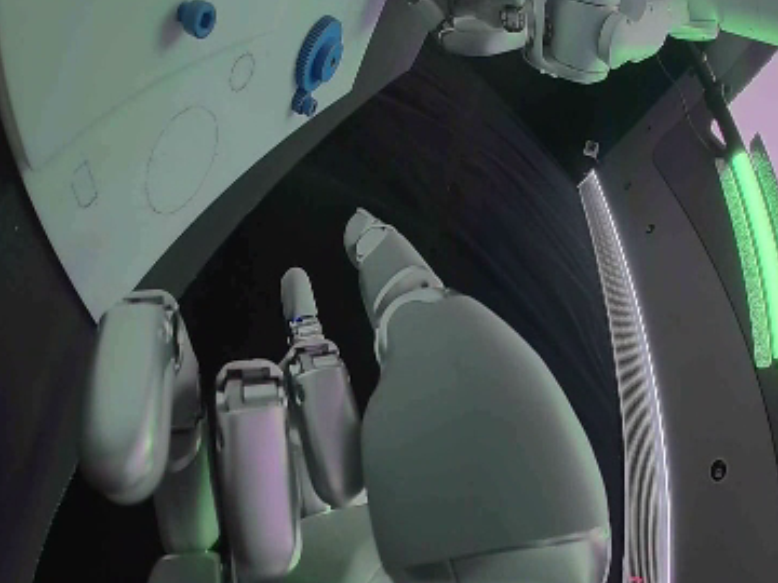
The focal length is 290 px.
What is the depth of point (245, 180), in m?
0.254
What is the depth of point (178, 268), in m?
0.216
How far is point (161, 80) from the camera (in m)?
0.098
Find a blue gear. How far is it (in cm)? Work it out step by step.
Location: (320, 55)
Endpoints: (307, 91), (332, 18)
Span in pixels = sqrt((332 - 307)**2 + (91 - 18)**2) = 77 px
Real span ~ 5.9 cm
Depth = focal length * real span / span in pixels = 290 * 5.9 / 77 = 22.2 cm
